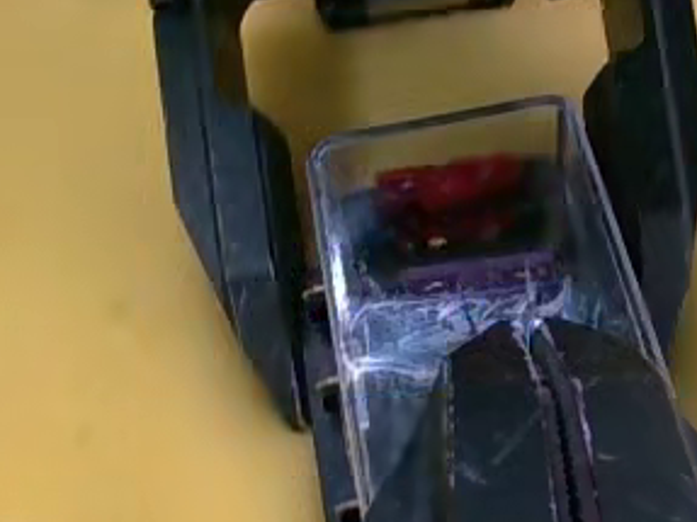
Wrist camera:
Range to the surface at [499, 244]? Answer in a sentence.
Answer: The surface at [499, 244] sits about 0.13 m away.
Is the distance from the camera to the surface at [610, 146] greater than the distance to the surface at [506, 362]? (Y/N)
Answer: Y
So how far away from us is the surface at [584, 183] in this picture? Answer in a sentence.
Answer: Its depth is about 0.13 m.
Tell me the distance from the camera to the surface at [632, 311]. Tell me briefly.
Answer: About 0.12 m.
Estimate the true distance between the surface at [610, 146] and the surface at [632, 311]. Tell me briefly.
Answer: Straight line: 0.03 m.
